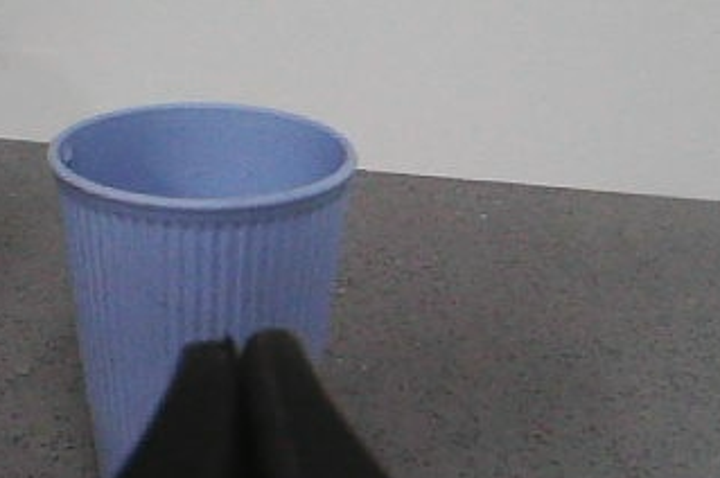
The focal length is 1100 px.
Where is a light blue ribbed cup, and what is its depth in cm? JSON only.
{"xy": [202, 208], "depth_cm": 25.6}
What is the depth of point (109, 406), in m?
0.29
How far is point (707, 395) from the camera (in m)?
0.39
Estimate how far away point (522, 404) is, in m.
0.38
